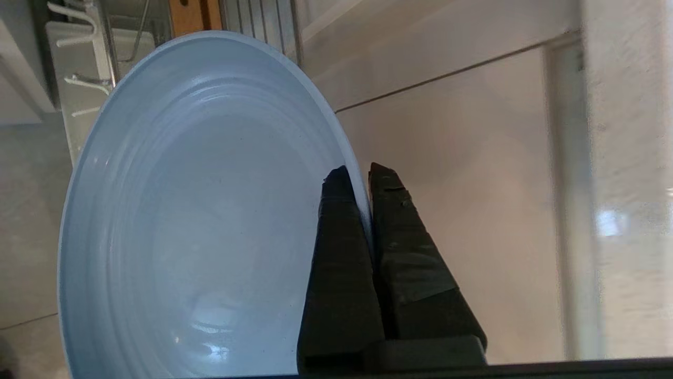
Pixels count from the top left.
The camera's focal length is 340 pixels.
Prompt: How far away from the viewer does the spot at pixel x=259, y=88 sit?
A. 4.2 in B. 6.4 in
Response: B

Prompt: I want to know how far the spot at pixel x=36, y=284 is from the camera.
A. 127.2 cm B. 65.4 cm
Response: B

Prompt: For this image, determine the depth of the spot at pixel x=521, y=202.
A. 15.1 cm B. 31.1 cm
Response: B

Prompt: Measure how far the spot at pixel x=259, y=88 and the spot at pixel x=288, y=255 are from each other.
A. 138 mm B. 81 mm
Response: B

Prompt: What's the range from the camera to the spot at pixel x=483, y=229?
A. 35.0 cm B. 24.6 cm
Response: A

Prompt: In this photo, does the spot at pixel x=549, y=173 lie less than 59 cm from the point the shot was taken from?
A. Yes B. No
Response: A

